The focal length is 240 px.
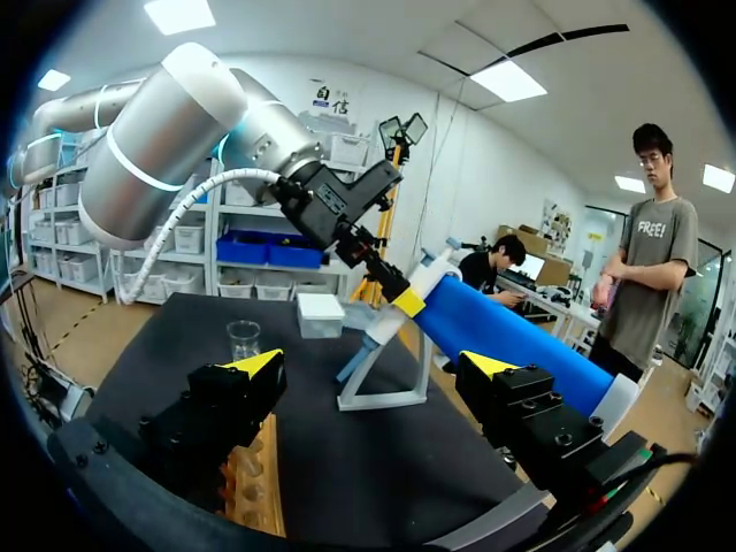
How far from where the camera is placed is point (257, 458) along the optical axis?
16.6 cm

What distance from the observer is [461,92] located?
209.8 cm

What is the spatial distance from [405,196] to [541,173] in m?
2.635

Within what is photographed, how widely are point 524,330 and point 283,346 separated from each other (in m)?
0.491

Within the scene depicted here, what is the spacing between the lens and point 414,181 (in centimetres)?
250.5

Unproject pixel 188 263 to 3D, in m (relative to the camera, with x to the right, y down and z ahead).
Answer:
(-1.767, -0.057, 1.827)

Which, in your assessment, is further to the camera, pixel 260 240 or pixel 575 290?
pixel 575 290

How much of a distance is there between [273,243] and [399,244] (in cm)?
135.3

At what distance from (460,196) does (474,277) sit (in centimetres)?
160.0

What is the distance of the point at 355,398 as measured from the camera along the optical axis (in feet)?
1.234

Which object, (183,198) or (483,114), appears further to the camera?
(483,114)

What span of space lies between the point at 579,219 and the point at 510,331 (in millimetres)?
5865

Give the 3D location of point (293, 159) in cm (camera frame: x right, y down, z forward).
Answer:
(-7.4, -10.3, 20.2)

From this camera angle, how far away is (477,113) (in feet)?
8.162

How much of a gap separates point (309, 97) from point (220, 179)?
245.0 centimetres

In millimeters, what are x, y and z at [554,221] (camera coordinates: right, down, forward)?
(3310, -884, 3458)

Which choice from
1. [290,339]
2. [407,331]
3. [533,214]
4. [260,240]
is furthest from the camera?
[533,214]

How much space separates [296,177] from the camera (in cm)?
20.9

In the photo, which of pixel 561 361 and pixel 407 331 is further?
pixel 407 331

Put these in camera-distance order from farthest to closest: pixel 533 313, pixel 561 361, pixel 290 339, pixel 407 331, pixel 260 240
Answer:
pixel 533 313
pixel 407 331
pixel 260 240
pixel 290 339
pixel 561 361

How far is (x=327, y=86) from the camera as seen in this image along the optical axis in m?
1.907

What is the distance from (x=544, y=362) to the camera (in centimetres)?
12.5

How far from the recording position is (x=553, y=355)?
0.400 ft
